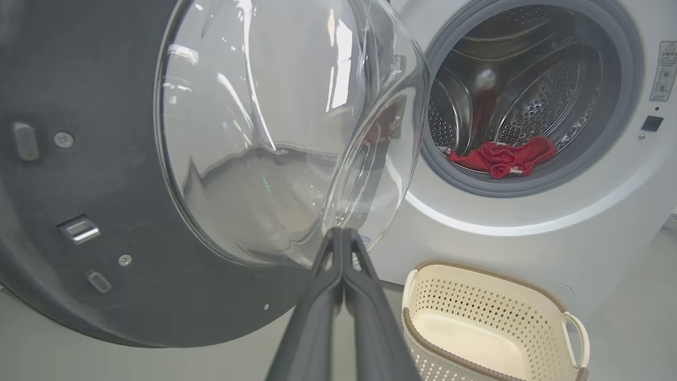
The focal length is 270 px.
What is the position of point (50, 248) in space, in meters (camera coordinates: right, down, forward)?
(-0.139, 0.028, 0.125)

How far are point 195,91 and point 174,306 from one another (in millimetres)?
154

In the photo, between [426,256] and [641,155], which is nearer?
[641,155]

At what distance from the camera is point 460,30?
38.7cm

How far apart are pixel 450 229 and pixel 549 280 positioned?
0.703ft

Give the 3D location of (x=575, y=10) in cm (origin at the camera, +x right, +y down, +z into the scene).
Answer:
(31.4, -23.8, 33.8)

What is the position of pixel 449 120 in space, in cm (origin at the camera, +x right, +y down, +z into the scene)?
(30.8, -19.2, 74.9)

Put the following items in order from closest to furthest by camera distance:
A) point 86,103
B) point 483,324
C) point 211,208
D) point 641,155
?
point 86,103
point 211,208
point 641,155
point 483,324

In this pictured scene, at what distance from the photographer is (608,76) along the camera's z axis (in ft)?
1.223

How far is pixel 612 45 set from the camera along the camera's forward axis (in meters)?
0.341

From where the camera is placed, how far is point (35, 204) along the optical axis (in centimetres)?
11.5

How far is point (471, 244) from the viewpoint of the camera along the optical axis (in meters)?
0.534

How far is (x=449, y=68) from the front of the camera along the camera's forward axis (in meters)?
0.701

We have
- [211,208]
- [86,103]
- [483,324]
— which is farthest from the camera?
[483,324]

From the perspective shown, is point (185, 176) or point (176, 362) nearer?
point (185, 176)

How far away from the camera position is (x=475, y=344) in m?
0.540

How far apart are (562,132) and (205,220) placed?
585 mm

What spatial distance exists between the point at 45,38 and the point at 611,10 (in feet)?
1.793

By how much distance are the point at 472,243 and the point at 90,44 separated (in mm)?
585

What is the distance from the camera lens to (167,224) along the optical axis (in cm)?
17.0

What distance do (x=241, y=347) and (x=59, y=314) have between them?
0.429 m

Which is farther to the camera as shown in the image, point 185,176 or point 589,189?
point 589,189

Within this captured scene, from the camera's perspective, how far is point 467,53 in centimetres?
67.5
